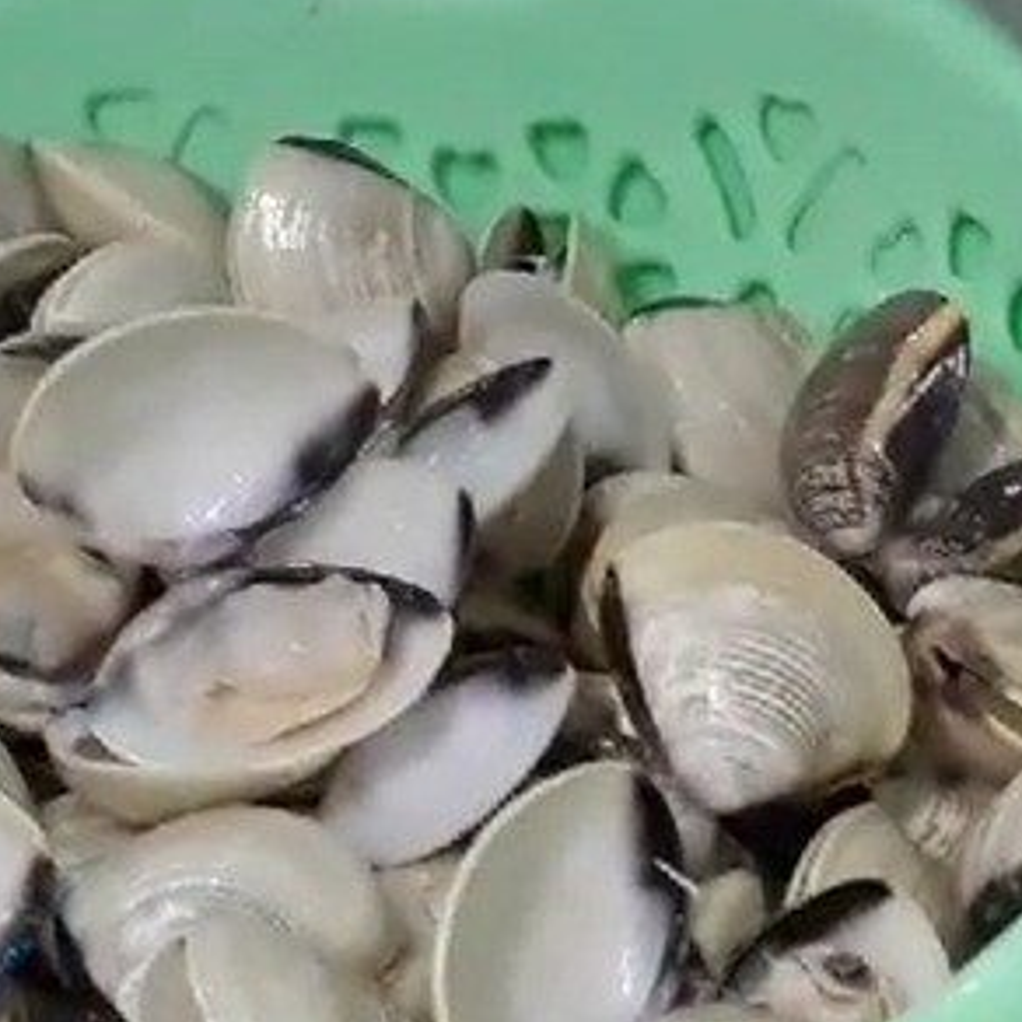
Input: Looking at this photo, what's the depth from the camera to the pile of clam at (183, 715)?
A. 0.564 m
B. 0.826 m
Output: A
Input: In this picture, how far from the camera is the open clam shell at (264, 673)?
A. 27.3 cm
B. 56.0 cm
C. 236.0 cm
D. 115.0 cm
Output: B
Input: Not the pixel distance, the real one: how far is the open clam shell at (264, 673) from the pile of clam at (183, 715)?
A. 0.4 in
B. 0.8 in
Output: A
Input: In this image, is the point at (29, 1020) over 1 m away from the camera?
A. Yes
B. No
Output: B
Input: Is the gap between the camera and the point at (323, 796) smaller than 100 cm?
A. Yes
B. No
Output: A
